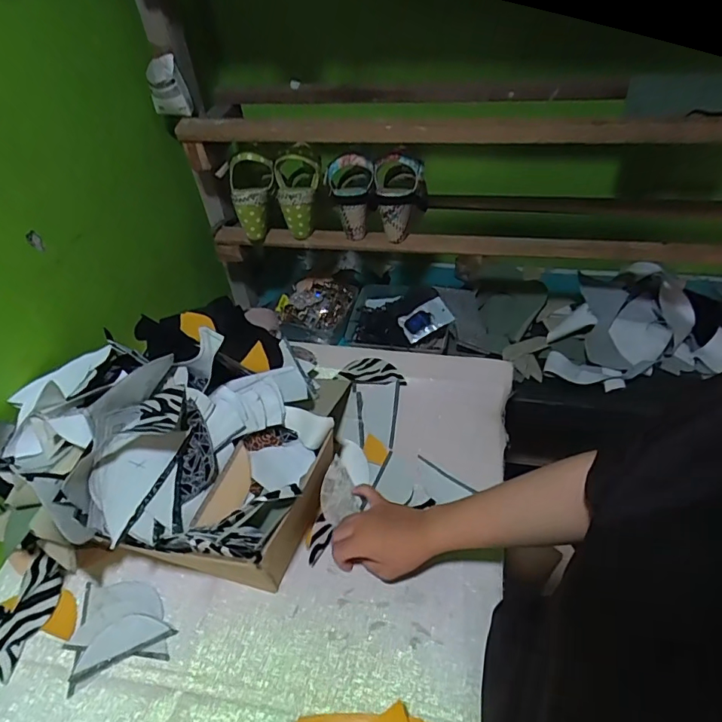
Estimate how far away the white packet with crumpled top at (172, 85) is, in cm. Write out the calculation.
Edge pixels: (164, 53), (188, 117)
Physical size: about 10.8 cm
Size in pixels = sqrt((188 - 164)^2 + (117 - 53)^2) = 68 px
Focal length: about 480 px
Depth = focal length * physical size / size in pixels = 480 * 10.8 / 68 = 76.2 cm
